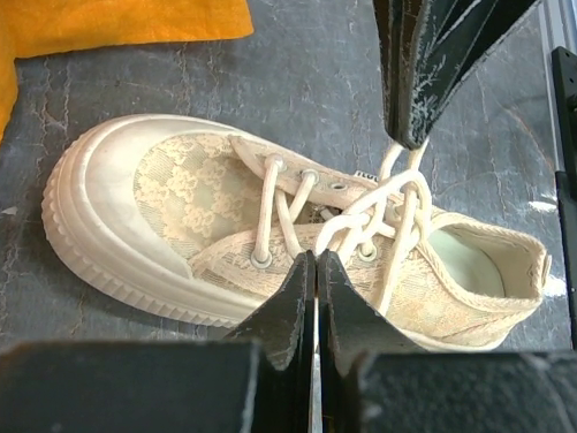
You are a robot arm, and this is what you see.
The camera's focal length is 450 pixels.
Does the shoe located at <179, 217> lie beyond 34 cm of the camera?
No.
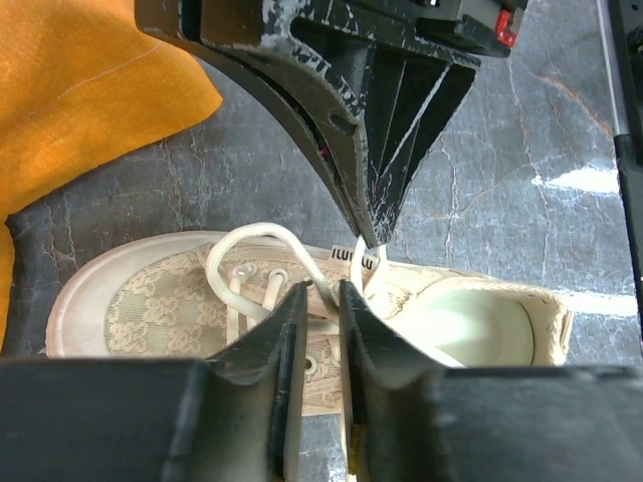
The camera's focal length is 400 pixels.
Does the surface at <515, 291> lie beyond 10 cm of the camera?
Yes.
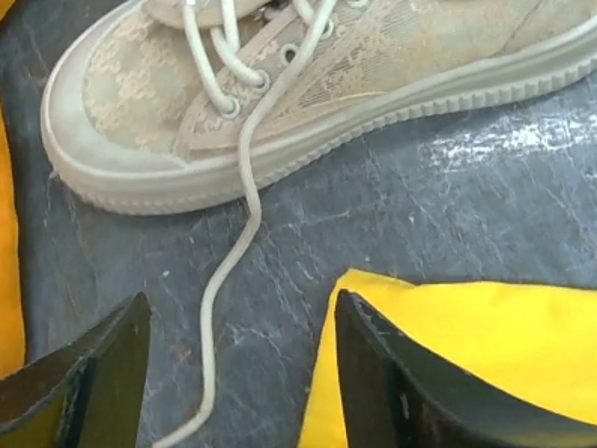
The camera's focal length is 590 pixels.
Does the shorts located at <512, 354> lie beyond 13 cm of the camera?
Yes.
